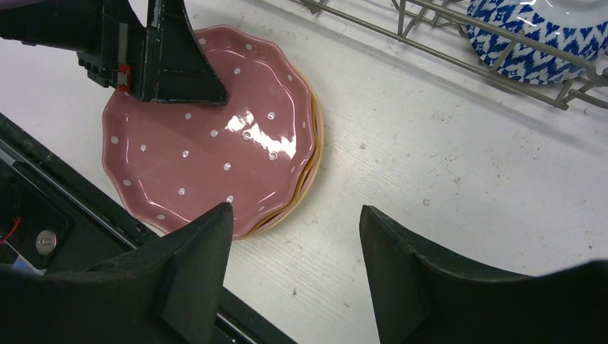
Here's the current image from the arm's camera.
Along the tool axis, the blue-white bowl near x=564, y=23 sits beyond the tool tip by 14.4 cm.
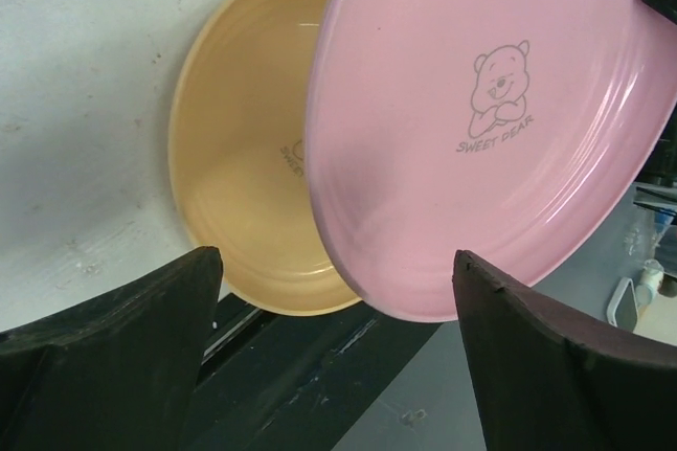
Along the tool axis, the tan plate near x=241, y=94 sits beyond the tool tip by 11.0 cm.
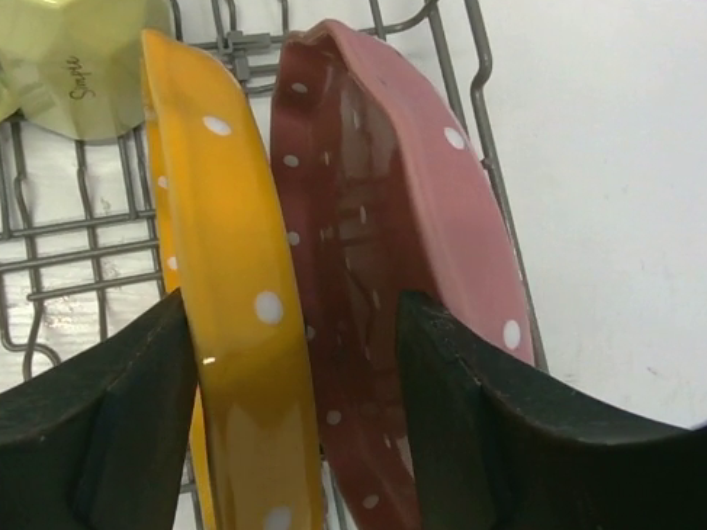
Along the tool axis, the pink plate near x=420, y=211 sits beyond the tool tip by 1.0 cm.
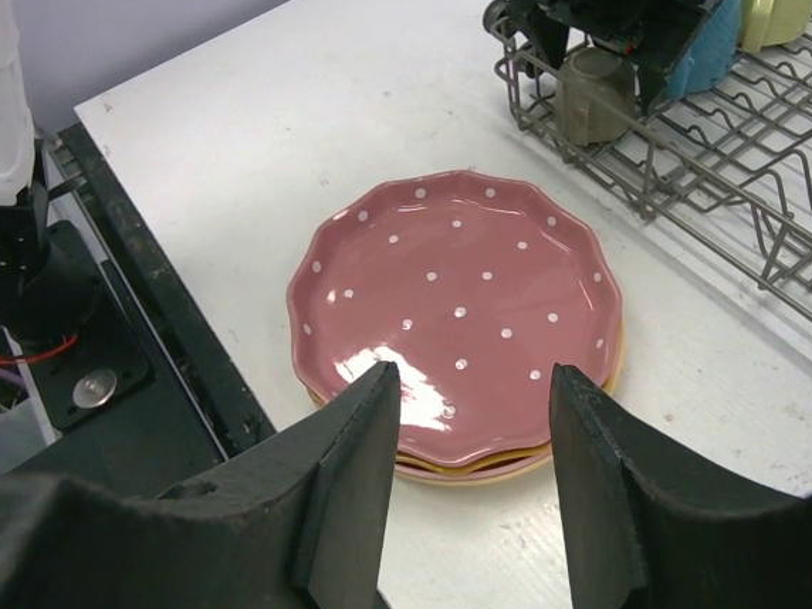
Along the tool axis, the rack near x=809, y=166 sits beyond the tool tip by 30.2 cm.
